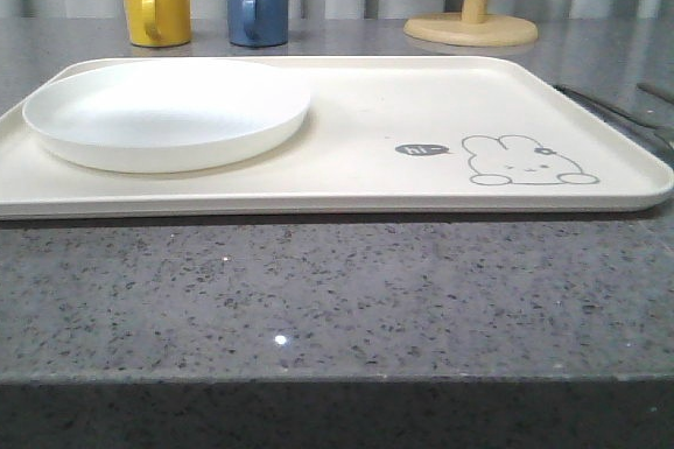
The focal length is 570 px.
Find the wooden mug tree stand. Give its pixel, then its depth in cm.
(475, 26), 66.7 cm
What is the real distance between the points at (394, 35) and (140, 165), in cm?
56.4
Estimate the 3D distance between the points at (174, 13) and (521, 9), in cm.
50.3
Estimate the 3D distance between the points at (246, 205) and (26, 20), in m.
0.68
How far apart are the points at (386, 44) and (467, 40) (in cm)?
20.1
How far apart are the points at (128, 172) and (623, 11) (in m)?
0.81
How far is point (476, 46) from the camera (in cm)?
61.7
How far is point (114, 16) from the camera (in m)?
0.78
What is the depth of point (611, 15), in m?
0.85
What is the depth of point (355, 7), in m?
0.77
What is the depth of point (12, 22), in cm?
78.1
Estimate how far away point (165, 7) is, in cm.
59.4
